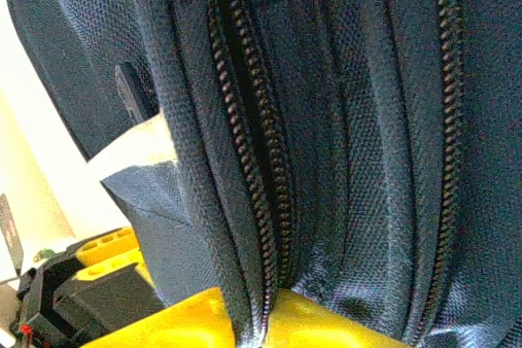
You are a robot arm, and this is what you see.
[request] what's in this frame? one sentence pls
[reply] A close-up of a dark navy fabric bag with zippers, with yellow gripper fingers at the bottom edge and some black and yellow equipment at the lower left.
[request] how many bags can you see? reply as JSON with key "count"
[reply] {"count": 1}
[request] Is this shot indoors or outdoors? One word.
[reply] Indoors
[request] Fingertips: closer than 2cm to the zipper at pixel (251, 124)?
[reply] No
